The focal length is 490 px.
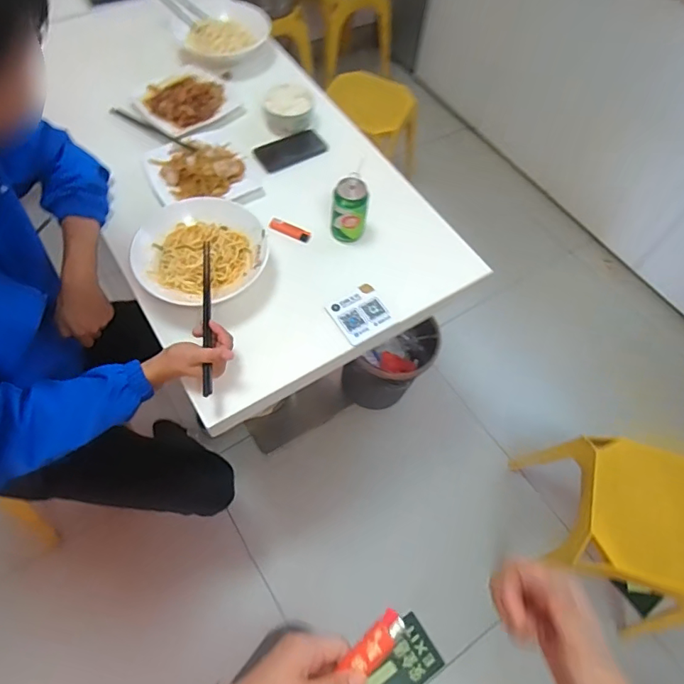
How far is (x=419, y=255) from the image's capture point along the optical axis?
93.9 centimetres

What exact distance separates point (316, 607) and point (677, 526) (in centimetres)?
86.0

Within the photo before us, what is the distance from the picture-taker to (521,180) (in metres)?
2.235

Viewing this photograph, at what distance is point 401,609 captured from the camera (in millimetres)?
1254

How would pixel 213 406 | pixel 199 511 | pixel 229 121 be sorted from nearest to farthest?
pixel 213 406
pixel 199 511
pixel 229 121

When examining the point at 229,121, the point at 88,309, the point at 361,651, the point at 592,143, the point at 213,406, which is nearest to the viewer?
the point at 361,651

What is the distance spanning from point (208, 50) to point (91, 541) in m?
1.329

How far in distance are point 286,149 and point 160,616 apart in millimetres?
1238

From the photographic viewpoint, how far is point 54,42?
115.2 cm

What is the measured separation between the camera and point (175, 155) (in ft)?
3.280

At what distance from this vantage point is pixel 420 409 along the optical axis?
1.428 meters

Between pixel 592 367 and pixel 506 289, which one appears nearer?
pixel 592 367

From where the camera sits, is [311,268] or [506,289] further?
[506,289]

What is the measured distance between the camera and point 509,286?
231.2 centimetres

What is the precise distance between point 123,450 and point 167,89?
80.8cm

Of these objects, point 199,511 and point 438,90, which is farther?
point 438,90

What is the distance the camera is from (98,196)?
92.0 centimetres

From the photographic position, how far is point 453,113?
7.842ft

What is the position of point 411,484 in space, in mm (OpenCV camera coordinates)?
(196, 398, 1364)

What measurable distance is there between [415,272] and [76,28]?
1082mm

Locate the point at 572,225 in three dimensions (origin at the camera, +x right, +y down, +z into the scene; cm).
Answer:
(99.0, -49.7, 208.7)

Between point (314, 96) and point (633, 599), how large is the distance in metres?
1.522

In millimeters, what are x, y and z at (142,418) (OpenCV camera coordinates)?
(-550, 213, 1345)
